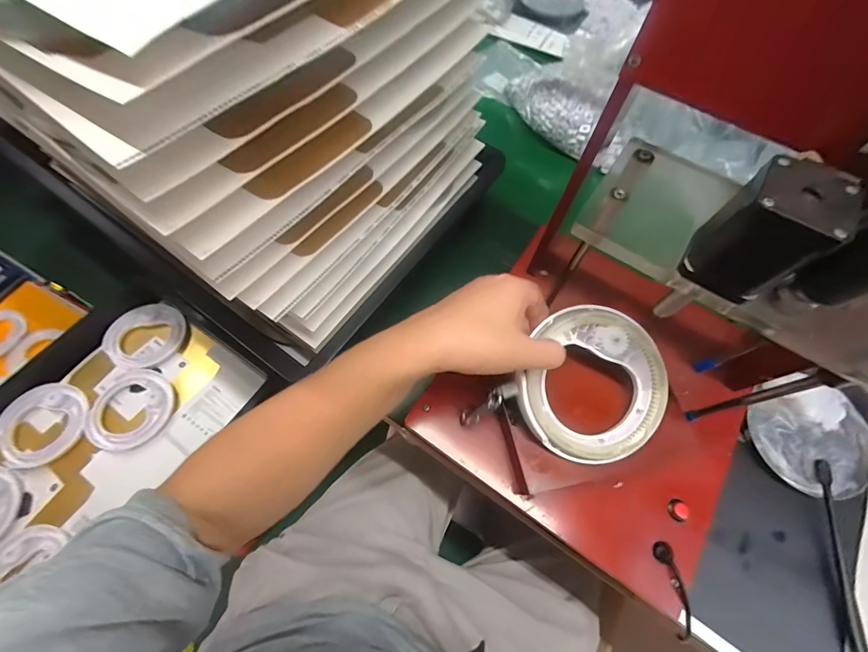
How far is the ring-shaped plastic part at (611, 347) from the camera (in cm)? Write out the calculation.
Edge pixels: (590, 305), (590, 464)
Physical size: about 13.9 cm
Apparent size = 464 - 305 = 159 px
Focal length: about 370 px
Distance from the camera = focal length * physical size / apparent size = 370 * 13.9 / 159 = 32.3 cm
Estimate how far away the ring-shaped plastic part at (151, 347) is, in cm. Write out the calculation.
Edge pixels: (103, 336), (186, 336)
Physical size: about 15.9 cm
Apparent size = 186 - 103 = 83 px
Distance from the camera = focal length * physical size / apparent size = 370 * 15.9 / 83 = 70.9 cm
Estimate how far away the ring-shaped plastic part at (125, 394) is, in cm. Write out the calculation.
Edge pixels: (94, 446), (164, 376)
Physical size: about 17.0 cm
Apparent size = sqrt((164 - 94)^2 + (446 - 376)^2) = 99 px
Distance from the camera = focal length * physical size / apparent size = 370 * 17.0 / 99 = 63.5 cm
